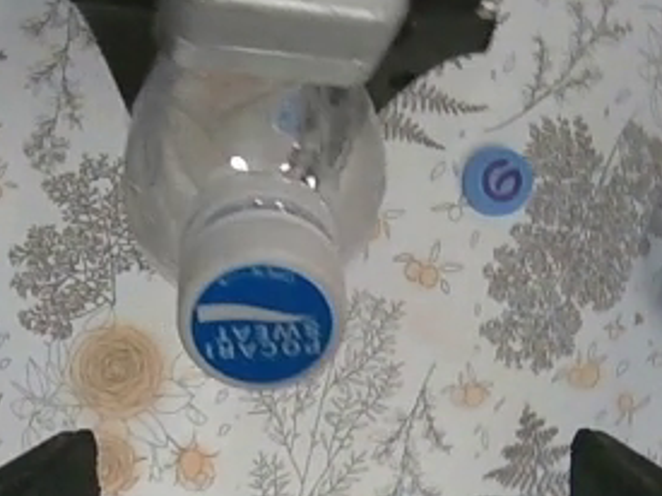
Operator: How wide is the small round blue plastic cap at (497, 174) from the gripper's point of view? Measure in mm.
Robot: About 32 mm across.
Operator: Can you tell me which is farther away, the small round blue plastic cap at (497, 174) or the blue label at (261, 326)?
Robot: The farther one is the small round blue plastic cap.
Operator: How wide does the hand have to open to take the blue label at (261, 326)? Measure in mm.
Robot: About 24 mm, judging by the image.
